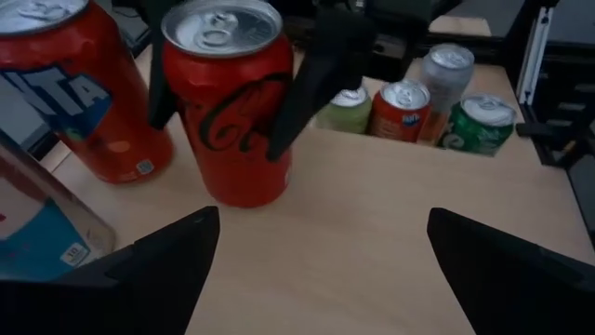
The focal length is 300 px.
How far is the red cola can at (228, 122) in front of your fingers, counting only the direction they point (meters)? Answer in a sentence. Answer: The forward distance from the fingertips along the approach axis to the red cola can at (228, 122) is 0.051 m.
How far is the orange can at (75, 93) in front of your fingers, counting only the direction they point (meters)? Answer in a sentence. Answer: The forward distance from the fingertips along the approach axis to the orange can at (75, 93) is 0.073 m.
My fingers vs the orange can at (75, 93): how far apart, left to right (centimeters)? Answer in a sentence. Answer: Laterally, the orange can at (75, 93) lies away from the gripper tips by 13.4 cm to the left.
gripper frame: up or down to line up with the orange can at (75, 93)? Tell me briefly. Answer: Move the gripper up.
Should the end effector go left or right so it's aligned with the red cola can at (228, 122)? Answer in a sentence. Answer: The side of the gripper that the red cola can at (228, 122) is on is the left.
